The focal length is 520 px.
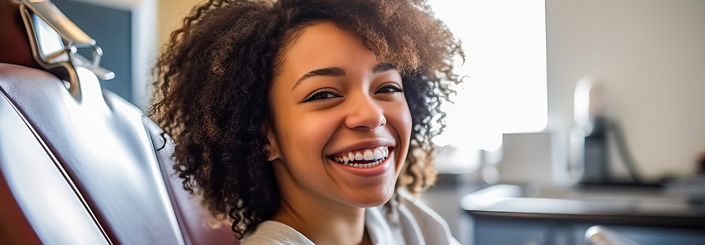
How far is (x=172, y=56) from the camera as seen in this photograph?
2.66 feet

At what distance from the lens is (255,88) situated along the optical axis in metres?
0.76

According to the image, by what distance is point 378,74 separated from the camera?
0.74m

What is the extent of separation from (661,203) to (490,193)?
0.59 metres

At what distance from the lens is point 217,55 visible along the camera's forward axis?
747 mm

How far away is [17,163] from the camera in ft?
1.92

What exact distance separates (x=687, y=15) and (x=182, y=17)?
8.87 ft

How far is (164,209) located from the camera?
875 mm

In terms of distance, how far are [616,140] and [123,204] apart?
2563 millimetres

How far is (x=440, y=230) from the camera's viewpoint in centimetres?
104

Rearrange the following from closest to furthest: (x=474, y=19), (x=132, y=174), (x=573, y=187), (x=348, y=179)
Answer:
(x=348, y=179), (x=132, y=174), (x=573, y=187), (x=474, y=19)

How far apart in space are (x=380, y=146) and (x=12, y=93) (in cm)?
49

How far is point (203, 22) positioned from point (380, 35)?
276 millimetres

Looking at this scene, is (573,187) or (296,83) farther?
(573,187)

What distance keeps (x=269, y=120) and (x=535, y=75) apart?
249 cm

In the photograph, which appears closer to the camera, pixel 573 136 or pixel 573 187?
pixel 573 187

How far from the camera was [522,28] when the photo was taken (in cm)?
294

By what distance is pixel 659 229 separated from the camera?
4.85 ft

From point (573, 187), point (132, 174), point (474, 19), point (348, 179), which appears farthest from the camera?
point (474, 19)

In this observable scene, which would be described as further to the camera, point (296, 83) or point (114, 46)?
point (114, 46)

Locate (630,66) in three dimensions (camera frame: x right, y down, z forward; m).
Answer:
(1.48, -0.30, 2.75)

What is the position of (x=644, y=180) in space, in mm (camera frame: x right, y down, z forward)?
(1447, 285, 2557)

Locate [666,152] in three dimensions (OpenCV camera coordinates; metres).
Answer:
(1.64, 0.16, 2.70)
